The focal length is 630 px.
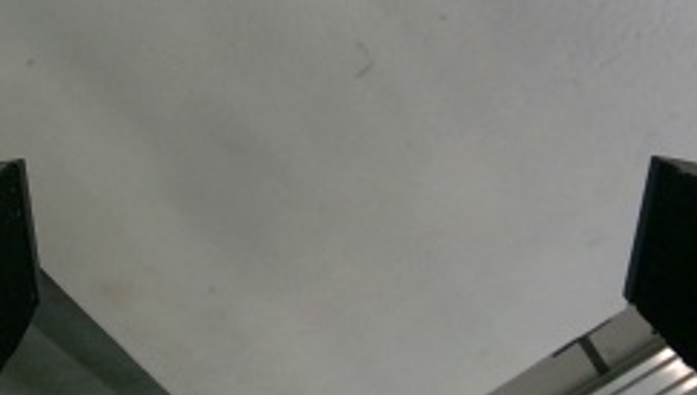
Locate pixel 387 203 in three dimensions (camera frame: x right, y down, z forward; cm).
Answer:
(1.0, 0.1, 17.5)

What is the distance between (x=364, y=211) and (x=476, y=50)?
0.05 m

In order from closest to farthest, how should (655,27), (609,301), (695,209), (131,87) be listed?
(695,209) → (131,87) → (655,27) → (609,301)

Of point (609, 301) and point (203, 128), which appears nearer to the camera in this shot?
point (203, 128)

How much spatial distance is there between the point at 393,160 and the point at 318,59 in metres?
0.03

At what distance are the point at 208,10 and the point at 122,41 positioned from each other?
23 mm

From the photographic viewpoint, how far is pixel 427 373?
198mm

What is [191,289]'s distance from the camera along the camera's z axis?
0.17 metres

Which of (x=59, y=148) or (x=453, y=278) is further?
(x=453, y=278)

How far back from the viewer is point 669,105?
180 mm

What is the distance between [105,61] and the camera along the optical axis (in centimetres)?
14.7

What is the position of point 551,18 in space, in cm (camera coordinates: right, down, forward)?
(5.1, -4.6, 16.5)

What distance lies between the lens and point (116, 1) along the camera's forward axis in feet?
0.47

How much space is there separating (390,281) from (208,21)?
0.290ft

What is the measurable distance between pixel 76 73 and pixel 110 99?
0.41 inches

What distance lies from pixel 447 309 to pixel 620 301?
0.05 m

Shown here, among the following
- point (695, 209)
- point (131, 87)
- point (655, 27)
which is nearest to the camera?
point (695, 209)

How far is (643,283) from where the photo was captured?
10.2 centimetres

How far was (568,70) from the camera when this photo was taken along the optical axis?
0.561ft

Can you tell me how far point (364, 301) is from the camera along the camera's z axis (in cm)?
18.5

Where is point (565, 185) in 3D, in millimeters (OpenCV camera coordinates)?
(59, -4, 183)

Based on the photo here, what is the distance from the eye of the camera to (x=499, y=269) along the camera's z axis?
189mm
